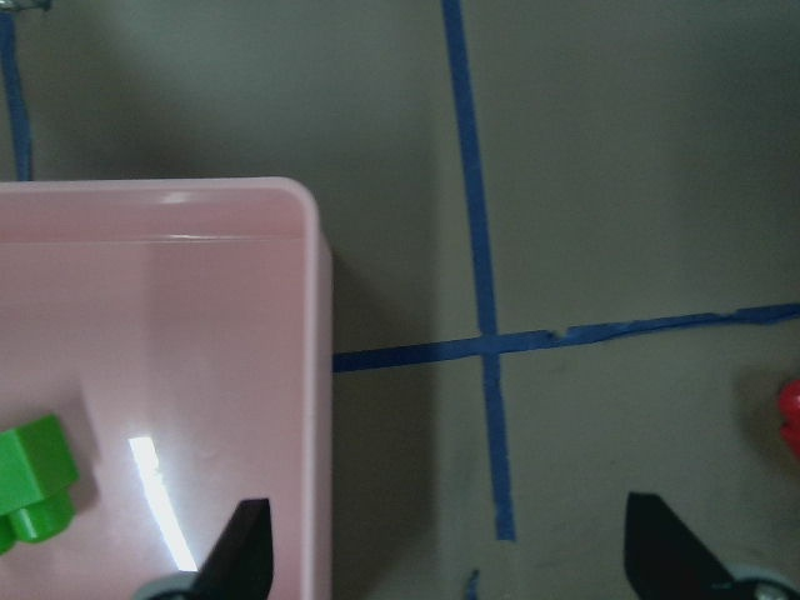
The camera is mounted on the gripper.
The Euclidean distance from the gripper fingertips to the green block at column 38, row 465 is 22.7 centimetres.
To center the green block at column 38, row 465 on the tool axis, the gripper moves 19.1 centimetres to the left and 3.5 centimetres down.
